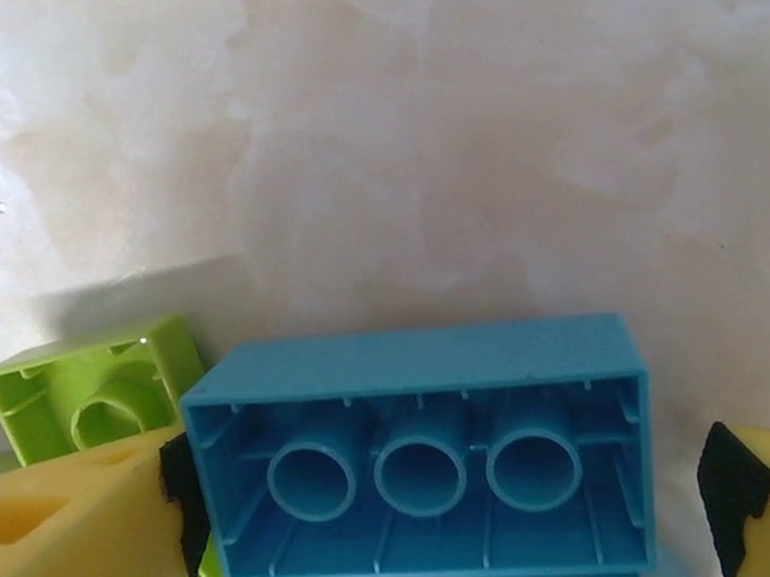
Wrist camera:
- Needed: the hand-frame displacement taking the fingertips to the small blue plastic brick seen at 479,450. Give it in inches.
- right: 0.1 in, up: 0.3 in, back: 0.3 in
